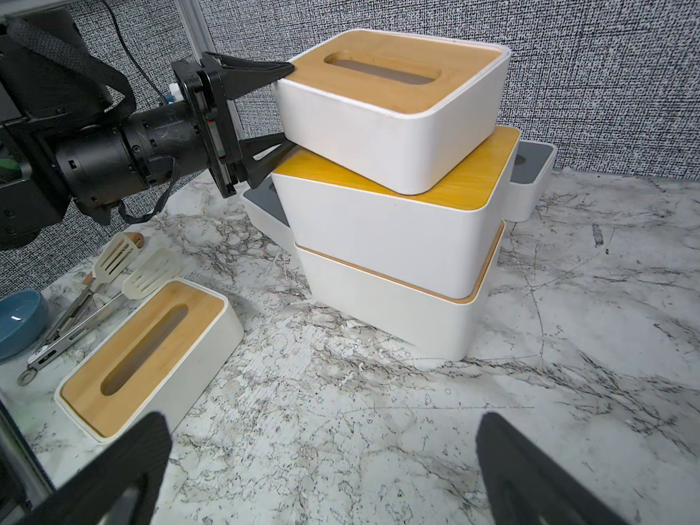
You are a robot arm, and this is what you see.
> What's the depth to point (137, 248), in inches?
Somewhere near 23.4 inches.
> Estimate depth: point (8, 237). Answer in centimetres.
That's 21.3 centimetres.
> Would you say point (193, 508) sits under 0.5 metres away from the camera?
Yes.
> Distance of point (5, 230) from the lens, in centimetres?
Close to 21.0 centimetres.
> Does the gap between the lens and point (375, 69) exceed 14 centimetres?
Yes.
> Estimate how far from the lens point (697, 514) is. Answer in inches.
Roughly 10.3 inches from the viewpoint.
